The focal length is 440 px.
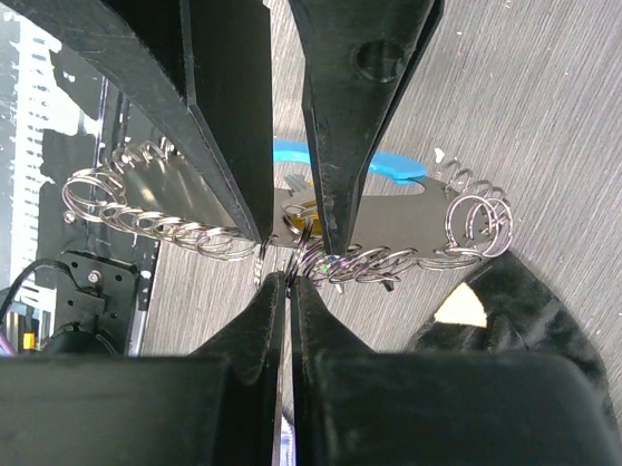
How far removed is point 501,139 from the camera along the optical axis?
0.320 meters

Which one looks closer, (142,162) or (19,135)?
(142,162)

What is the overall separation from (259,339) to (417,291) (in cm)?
29.8

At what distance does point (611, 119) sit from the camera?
0.310m

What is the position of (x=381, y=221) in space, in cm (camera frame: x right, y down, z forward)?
(2.6, -0.4, 16.2)

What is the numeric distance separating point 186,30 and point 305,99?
26mm

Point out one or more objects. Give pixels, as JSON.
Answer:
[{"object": "sky-blue fob", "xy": [400, 164]}, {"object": "silvery keyring", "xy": [304, 256]}]

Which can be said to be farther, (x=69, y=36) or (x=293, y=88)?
(x=293, y=88)

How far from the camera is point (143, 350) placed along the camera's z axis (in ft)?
1.346

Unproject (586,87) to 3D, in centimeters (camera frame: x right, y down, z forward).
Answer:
(18.9, -10.0, 30.3)

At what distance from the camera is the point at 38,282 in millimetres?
389

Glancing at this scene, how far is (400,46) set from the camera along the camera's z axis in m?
0.066

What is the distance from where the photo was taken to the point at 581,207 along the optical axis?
0.334 meters

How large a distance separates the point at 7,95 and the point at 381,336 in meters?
0.362

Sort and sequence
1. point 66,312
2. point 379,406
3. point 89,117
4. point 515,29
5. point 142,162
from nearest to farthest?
point 379,406 < point 142,162 < point 515,29 < point 89,117 < point 66,312

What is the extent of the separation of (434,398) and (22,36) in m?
0.390

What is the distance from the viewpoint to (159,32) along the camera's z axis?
0.246 ft

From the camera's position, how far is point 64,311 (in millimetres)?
394
